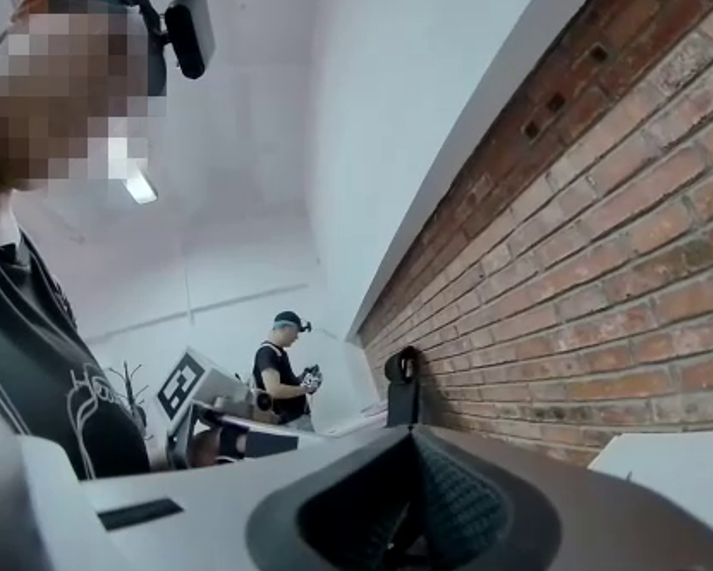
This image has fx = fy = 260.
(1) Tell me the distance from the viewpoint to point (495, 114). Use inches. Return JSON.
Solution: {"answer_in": 17}
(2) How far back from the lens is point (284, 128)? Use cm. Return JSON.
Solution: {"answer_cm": 219}
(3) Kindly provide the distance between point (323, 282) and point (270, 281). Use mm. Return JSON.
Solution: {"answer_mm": 584}
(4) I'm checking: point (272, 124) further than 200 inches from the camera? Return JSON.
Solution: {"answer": false}
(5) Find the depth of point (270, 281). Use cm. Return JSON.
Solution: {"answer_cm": 287}
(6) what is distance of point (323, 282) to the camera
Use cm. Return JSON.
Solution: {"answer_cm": 293}
